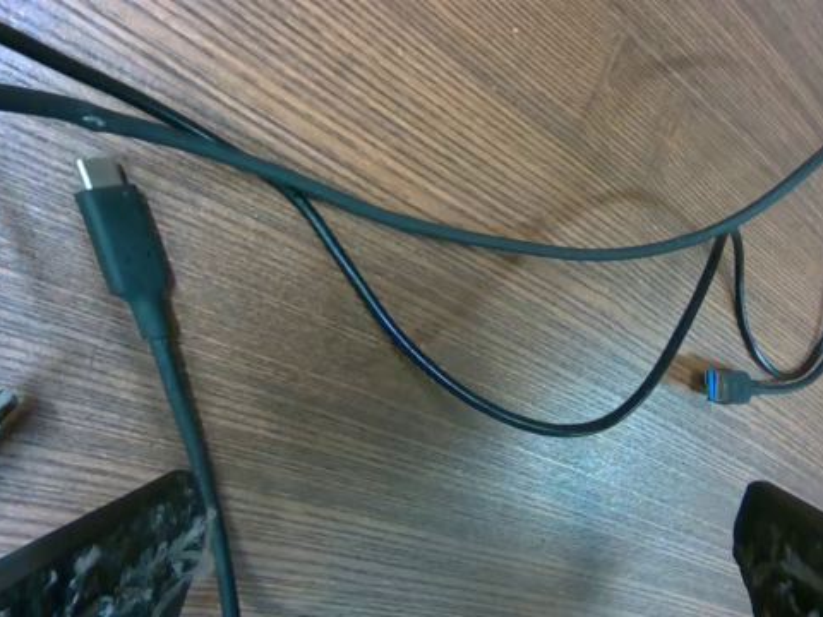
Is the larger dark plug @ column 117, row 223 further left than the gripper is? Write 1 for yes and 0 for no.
1
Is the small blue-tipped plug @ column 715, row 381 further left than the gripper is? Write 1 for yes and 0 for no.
0
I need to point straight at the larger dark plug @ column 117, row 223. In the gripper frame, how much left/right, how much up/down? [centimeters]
Aligning the claw with the larger dark plug @ column 117, row 223 in the gripper's own frame takes 7.8 centimeters to the left and 3.6 centimeters up.
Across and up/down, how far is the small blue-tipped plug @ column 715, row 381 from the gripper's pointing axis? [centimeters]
Go 9.9 centimeters to the right and 5.6 centimeters down.
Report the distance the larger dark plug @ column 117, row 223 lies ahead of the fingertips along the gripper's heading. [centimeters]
4.6 centimeters from the fingertips.
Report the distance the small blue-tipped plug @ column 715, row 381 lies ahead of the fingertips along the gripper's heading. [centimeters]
I'd say 12.3 centimeters.
